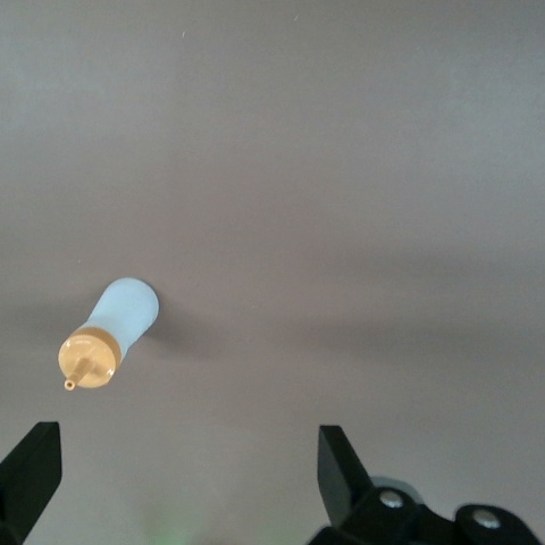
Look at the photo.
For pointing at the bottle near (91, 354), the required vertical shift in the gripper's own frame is down.
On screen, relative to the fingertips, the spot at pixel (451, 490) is lower.
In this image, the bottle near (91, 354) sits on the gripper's left.
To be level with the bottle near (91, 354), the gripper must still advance 22.3 cm.
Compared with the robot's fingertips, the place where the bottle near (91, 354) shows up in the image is higher.
